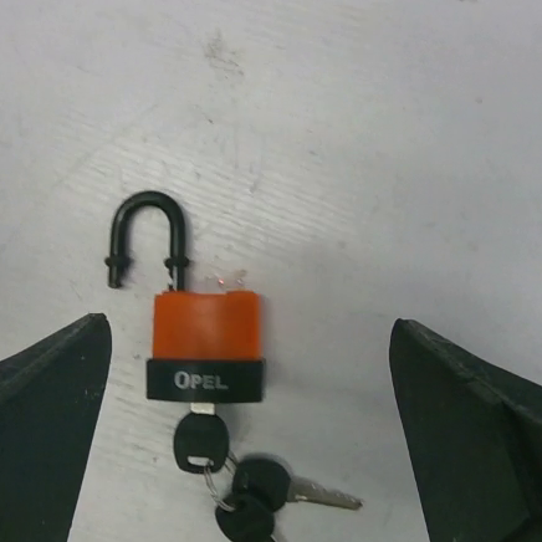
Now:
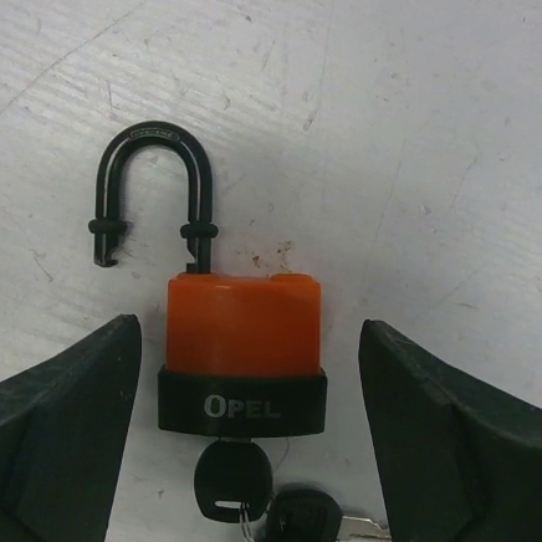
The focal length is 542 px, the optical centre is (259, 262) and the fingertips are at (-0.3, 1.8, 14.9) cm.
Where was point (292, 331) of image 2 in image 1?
[238, 328]
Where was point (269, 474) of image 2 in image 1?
[226, 434]
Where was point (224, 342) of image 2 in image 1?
[189, 336]
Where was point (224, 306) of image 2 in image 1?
[190, 312]
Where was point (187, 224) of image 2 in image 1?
[169, 258]
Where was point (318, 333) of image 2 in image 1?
[258, 330]
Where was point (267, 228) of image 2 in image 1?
[227, 261]
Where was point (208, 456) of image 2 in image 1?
[183, 422]
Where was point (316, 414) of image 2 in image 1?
[254, 387]
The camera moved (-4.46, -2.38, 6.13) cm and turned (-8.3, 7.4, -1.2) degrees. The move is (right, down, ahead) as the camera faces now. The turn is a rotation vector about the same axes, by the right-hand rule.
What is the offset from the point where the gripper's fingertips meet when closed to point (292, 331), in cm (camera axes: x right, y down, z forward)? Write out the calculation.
In image 1: (238, 328)
Lens distortion: small
Without the rotation = (238, 328) rotated by (8.3, -7.4, 1.2) degrees = (167, 248)
Disparity in x = 167 - 292 = -125 px
Pixels from centre = 167 - 259 = -92 px
Depth = (focal length * move right - pixels from centre * move ahead) / disparity = (542 * (-4.46) - (-92) * 6.13) / (-125) = (-2417.32 - (-563.96)) / (-125) = -1853.36 / (-125) = 14.8 cm
Right of the camera = (x - centre x) * depth / focal length = (292 - 259) * 14.8 / 542 = 0.9 cm
Down from the camera = (y - centre y) * depth / focal length = (331 - 262) * 14.8 / 542 = 1.9 cm
From the fingertips = (right, down, depth) - fingertips = (0.9, 1.9, 14.8) - (-0.3, 1.8, 14.9) = (1.2, 0.1, -0.1) cm
Between the fingers? yes
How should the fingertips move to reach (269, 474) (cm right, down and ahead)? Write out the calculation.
In image 1: (226, 434)
Lens distortion: small
Without the rotation = (226, 434) rotated by (8.3, -7.4, 1.2) degrees = (154, 351)
Disparity in y = 351 - 474 = -123 px
Pixels from centre = 351 - 262 = 89 px
Depth = (focal length * move down - pixels from centre * move ahead) / disparity = (542 * (-2.38) - 89 * 6.13) / (-123) = (-1289.96 - 545.57) / (-123) = -1835.53 / (-123) = 14.9 cm
Right of the camera = (x - centre x) * depth / focal length = (269 - 259) * 14.9 / 542 = 0.3 cm
Down from the camera = (y - centre y) * depth / focal length = (474 - 262) * 14.9 / 542 = 5.8 cm
From the fingertips = (right, down, depth) - fingertips = (0.3, 5.8, 14.9) - (-0.3, 1.8, 14.9) = (0.6, 4.0, 0.0) cm
Between the fingers? no
